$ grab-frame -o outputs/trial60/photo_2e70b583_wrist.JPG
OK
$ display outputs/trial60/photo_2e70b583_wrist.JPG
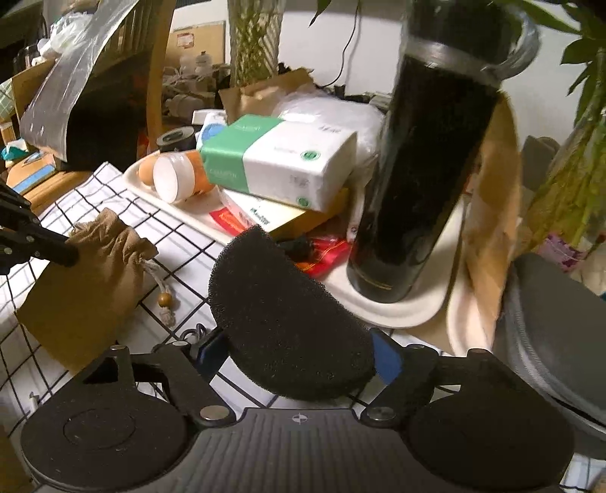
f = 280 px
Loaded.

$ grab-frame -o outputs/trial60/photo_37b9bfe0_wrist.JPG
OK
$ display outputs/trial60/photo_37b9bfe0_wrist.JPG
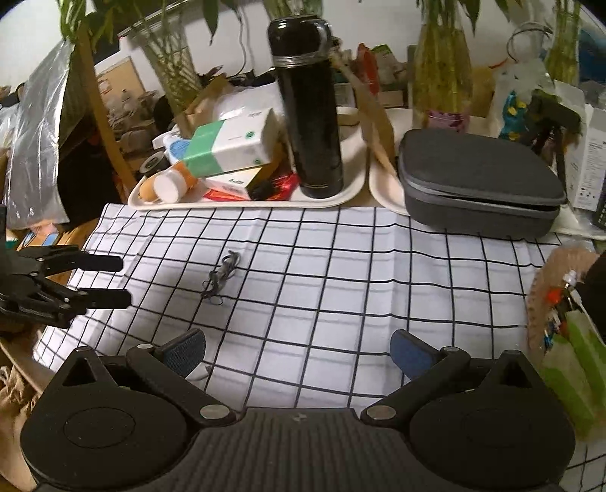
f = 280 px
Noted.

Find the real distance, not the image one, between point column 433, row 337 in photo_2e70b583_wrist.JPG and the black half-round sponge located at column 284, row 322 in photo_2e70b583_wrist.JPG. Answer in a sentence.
The vector from point column 433, row 337 in photo_2e70b583_wrist.JPG to the black half-round sponge located at column 284, row 322 in photo_2e70b583_wrist.JPG has a length of 0.152m.
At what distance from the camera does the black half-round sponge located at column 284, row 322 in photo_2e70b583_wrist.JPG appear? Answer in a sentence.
Relative to the camera, the black half-round sponge located at column 284, row 322 in photo_2e70b583_wrist.JPG sits at a depth of 0.125m.
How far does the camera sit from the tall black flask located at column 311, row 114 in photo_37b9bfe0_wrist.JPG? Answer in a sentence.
The tall black flask located at column 311, row 114 in photo_37b9bfe0_wrist.JPG appears at a camera distance of 0.289m.
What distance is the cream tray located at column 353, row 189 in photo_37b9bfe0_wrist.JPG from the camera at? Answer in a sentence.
The estimated depth of the cream tray located at column 353, row 189 in photo_37b9bfe0_wrist.JPG from the camera is 0.364m.
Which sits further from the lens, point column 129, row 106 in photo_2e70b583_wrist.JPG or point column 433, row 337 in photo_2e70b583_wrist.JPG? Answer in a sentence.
Between point column 129, row 106 in photo_2e70b583_wrist.JPG and point column 433, row 337 in photo_2e70b583_wrist.JPG, the one that lies farther from the camera is point column 129, row 106 in photo_2e70b583_wrist.JPG.
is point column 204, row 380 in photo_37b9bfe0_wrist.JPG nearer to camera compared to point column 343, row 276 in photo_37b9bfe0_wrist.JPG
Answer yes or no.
Yes.
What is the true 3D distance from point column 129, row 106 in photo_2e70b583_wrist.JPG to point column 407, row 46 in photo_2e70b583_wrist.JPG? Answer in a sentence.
Measured point to point, point column 129, row 106 in photo_2e70b583_wrist.JPG and point column 407, row 46 in photo_2e70b583_wrist.JPG are 0.629m apart.
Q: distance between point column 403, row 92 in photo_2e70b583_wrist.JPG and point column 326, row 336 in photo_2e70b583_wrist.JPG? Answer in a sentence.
The segment joining point column 403, row 92 in photo_2e70b583_wrist.JPG and point column 326, row 336 in photo_2e70b583_wrist.JPG has a length of 0.144m.
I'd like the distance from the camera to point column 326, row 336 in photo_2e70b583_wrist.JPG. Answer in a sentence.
The z-distance from the camera to point column 326, row 336 in photo_2e70b583_wrist.JPG is 0.121m.
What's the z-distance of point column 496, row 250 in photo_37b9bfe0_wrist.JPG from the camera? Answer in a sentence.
The camera is separated from point column 496, row 250 in photo_37b9bfe0_wrist.JPG by 0.283m.
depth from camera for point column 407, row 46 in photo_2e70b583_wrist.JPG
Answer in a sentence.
Seen from the camera, point column 407, row 46 in photo_2e70b583_wrist.JPG lies at a depth of 0.120m.
